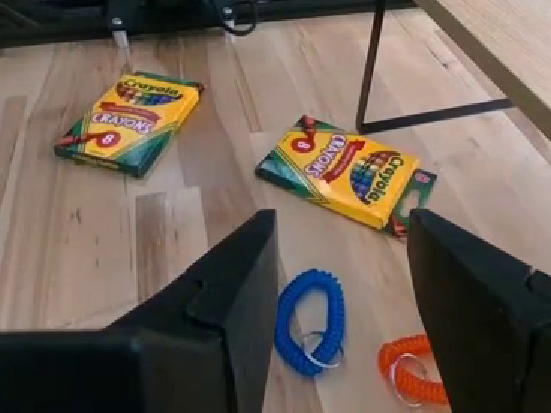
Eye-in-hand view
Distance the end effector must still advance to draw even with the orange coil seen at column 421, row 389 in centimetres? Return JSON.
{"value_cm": 8.8}
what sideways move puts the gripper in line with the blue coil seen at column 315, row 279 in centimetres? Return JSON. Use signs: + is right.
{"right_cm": -0.9}
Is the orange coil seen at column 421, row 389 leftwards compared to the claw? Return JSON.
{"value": false}
